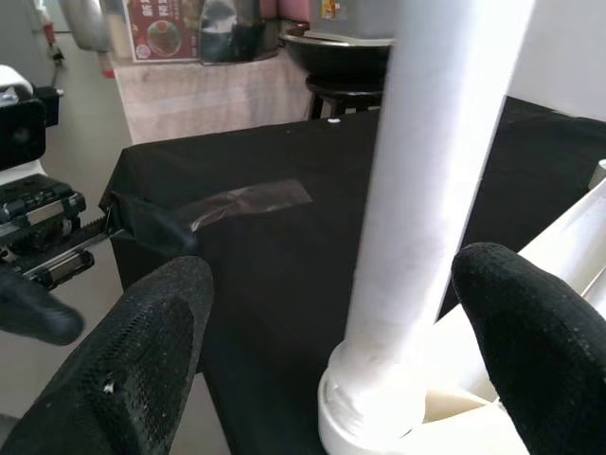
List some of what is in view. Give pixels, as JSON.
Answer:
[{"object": "wooden counter", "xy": [217, 86]}]

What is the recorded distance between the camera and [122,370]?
60mm

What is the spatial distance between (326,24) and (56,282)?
0.889 m

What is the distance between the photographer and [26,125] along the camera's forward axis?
7.93 inches

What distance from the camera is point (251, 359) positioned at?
0.249 metres

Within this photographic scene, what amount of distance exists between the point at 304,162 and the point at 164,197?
189 mm

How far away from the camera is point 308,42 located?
0.866 metres

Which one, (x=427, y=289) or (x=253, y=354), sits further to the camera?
(x=253, y=354)

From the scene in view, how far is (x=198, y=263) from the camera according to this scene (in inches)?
3.78

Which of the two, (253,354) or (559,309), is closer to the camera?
(559,309)

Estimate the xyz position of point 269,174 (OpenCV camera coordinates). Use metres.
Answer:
(-0.042, -0.060, 0.480)

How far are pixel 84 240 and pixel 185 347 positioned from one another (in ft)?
0.606

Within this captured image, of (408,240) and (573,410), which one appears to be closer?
(573,410)

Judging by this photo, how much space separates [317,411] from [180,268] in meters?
0.170

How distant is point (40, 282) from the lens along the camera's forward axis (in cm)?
20.3

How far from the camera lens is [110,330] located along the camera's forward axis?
0.066 meters

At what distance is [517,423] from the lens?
0.076 metres

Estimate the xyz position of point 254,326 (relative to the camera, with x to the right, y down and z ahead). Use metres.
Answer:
(-0.034, 0.073, 0.270)
